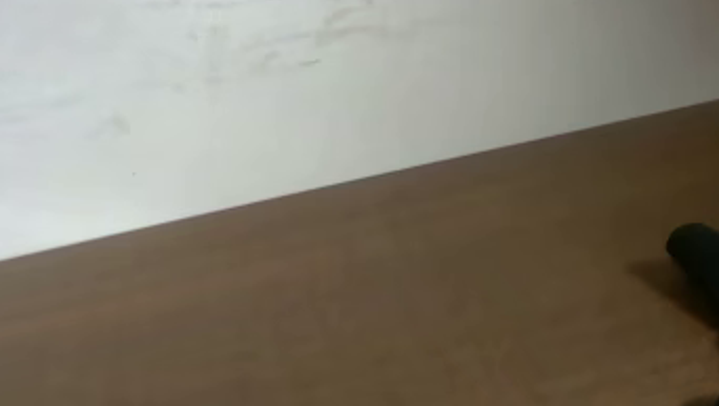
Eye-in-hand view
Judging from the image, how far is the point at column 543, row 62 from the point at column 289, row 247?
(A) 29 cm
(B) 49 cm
A
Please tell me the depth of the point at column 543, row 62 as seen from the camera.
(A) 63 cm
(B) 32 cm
A
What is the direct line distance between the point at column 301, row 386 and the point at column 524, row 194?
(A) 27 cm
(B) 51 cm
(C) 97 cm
A
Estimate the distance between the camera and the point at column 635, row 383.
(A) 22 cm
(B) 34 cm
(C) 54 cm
B
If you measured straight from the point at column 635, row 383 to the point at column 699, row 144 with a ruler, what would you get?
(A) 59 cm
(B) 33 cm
B
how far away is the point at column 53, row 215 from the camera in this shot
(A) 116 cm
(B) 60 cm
B
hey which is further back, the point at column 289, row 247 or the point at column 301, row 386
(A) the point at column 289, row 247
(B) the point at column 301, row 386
A
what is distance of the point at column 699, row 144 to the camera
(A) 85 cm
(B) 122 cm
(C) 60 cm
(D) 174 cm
C
